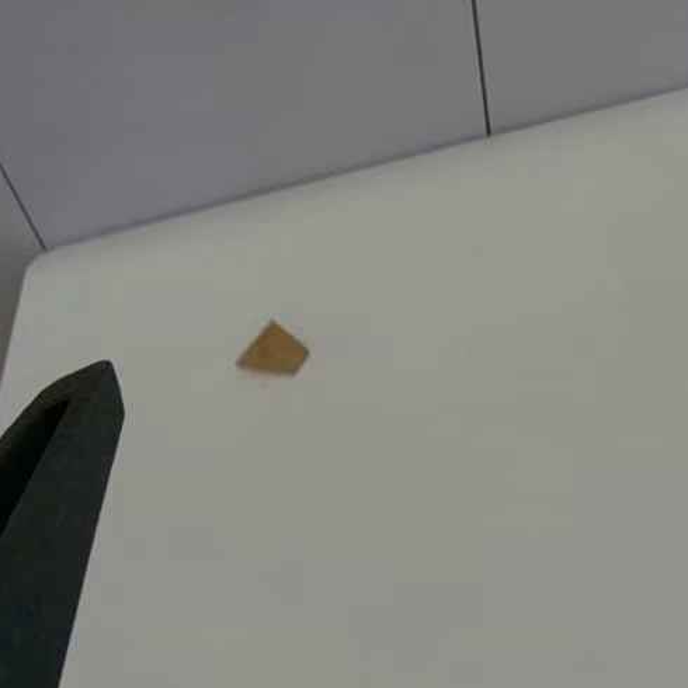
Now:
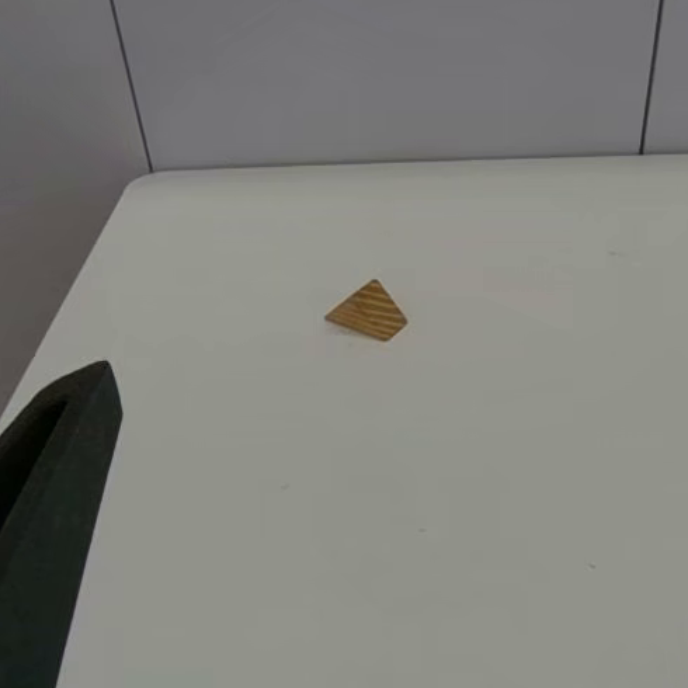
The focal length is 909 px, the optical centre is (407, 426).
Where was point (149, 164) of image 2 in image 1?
[40, 243]
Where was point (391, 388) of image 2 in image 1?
[307, 418]
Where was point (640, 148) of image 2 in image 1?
[487, 128]
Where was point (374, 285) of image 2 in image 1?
[273, 326]
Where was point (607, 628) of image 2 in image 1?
[526, 592]
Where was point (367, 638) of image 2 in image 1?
[331, 648]
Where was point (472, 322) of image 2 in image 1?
[366, 339]
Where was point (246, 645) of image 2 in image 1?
[232, 679]
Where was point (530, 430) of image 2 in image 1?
[433, 430]
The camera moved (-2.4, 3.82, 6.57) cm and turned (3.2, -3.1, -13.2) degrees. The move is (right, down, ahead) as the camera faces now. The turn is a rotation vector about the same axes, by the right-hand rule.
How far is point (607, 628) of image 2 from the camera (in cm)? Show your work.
In image 1: (526, 592)
Lens distortion: small
Corrected for the turn = (526, 592) rotated by (-3.2, 3.1, 13.2) degrees = (530, 675)
Shift in x = 530 - 607 = -77 px
Pixels from centre = 530 - 407 = 123 px
Depth = (focal length · move right - pixels from centre · move ahead) / shift = (909 · (-2.4) - 123 · 6.57) / (-77) = (-2181.6 - 808.11) / (-77) = -2989.71 / (-77) = 38.8 cm
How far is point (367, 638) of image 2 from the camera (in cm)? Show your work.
In image 1: (331, 648)
Lens distortion: small
Corrected for the turn = (331, 648) rotated by (-3.2, 3.1, 13.2) degrees = (324, 683)
Shift in y = 683 - 638 = 45 px
Pixels from centre = 683 - 426 = 257 px
Depth = (focal length · move down - pixels from centre · move ahead) / shift = (909 · 3.82 - 257 · 6.57) / 45 = (3472.38 - 1688.49) / 45 = 1783.89 / 45 = 39.6 cm
